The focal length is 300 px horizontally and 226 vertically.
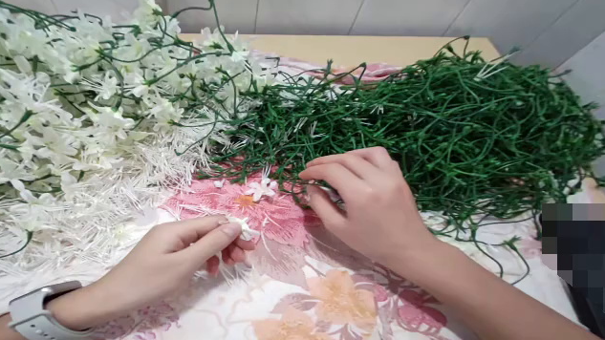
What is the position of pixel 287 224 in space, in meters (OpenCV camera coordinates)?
(-0.013, 0.068, 0.288)

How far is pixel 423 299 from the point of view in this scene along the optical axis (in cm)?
26.0

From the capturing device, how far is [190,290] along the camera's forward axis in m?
0.21

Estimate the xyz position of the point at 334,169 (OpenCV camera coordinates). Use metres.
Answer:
(0.022, 0.001, 0.250)

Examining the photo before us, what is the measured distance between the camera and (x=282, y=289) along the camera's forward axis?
234 millimetres

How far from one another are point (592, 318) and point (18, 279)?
50.5cm

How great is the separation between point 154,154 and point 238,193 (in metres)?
0.10

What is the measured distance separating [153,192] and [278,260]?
150mm

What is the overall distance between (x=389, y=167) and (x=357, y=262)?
0.11 m

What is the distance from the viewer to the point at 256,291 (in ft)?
0.75

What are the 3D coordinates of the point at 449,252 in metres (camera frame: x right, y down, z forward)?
(0.102, 0.079, 0.236)

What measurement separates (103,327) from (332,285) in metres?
0.20

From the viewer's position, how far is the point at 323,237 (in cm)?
28.7

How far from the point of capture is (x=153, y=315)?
0.19 metres

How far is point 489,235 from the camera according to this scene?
332mm

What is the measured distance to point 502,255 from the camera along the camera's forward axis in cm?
31.3

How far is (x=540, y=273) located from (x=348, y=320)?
0.19 metres

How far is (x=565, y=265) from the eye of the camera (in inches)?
13.22
